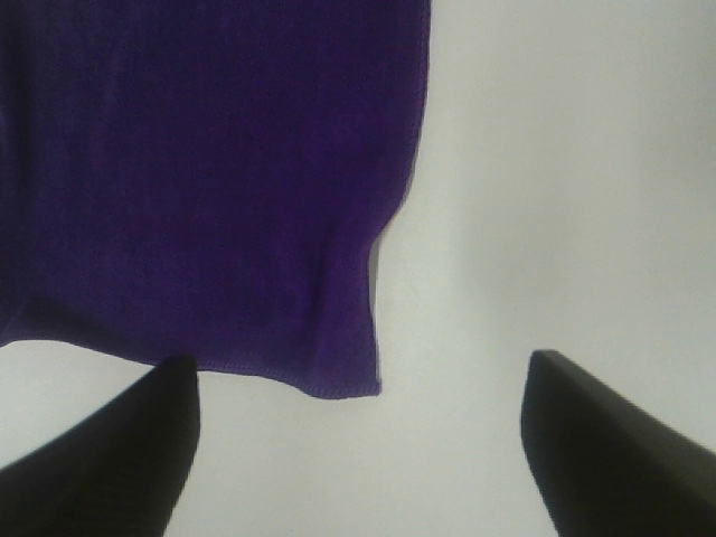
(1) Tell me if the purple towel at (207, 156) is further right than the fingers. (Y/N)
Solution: N
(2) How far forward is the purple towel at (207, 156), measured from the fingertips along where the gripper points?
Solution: about 163 mm
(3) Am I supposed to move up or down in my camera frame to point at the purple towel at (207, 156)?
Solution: up
